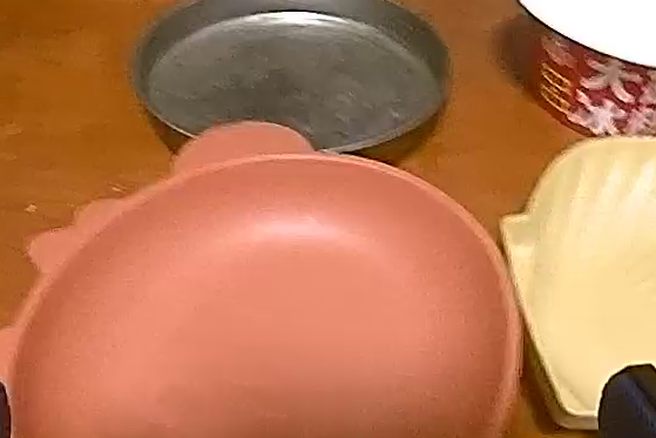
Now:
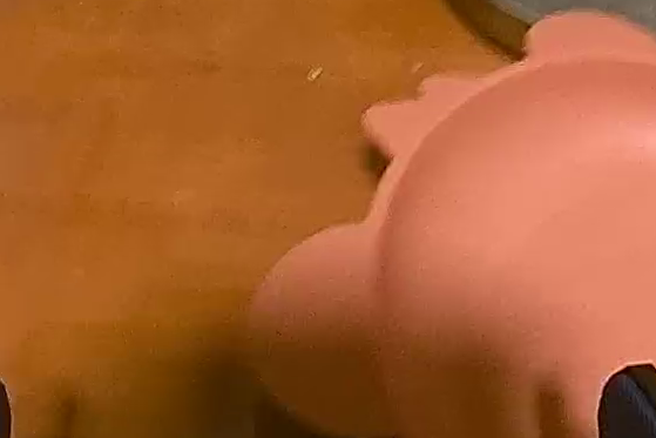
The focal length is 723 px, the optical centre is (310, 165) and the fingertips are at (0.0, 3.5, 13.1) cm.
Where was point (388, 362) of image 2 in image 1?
out of view
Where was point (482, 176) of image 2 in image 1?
[107, 290]
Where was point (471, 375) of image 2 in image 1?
out of view
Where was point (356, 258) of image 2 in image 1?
out of view
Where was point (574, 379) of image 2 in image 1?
out of view
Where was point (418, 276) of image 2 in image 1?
[45, 384]
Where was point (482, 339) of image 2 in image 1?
[101, 431]
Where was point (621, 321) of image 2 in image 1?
[232, 394]
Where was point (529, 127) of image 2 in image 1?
[155, 240]
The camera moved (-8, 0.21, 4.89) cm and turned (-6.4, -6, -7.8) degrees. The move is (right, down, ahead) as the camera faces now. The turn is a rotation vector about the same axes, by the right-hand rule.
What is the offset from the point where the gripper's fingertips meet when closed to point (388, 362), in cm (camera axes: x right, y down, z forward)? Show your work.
In image 1: out of view, so can't triangulate
Depth by eye ≈ 12.8 cm
Right of the camera = (x - centre x) * depth / focal length = (388 - 310) * 12.8 / 723 = 1.4 cm
Down from the camera = (y - centre y) * depth / focal length = (362 - 165) * 12.8 / 723 = 3.5 cm
Offset = (right, down, depth) - fingertips = (1.4, 3.5, 12.8) - (0.0, 3.5, 13.1) = (1.4, 0.0, -0.3) cm
If I closed now, would that point be between the fingertips? yes
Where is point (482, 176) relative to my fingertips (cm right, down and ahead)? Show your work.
In image 1: (107, 290)
Lens distortion: small
Corrected for the turn = (107, 290) rotated by (6.4, 6, 7.8) degrees = (179, 184)
Parallax in x = 179 - 482 = -303 px
Pixels from centre = 179 - 310 = -131 px
Depth = (focal length * move right - pixels from centre * move ahead) / parallax = (723 * (-8) - (-131) * 4.89) / (-303) = (-5784 - (-640.59)) / (-303) = -5143.41 / (-303) = 17.0 cm
Right of the camera = (x - centre x) * depth / focal length = (482 - 310) * 17.0 / 723 = 4.0 cm
Down from the camera = (y - centre y) * depth / focal length = (176 - 165) * 17.0 / 723 = 0.3 cm
Offset = (right, down, depth) - fingertips = (4.0, 0.3, 17.0) - (0.0, 3.5, 13.1) = (4.0, -3.2, 3.9) cm
If I closed now, would that point be between the fingertips? no
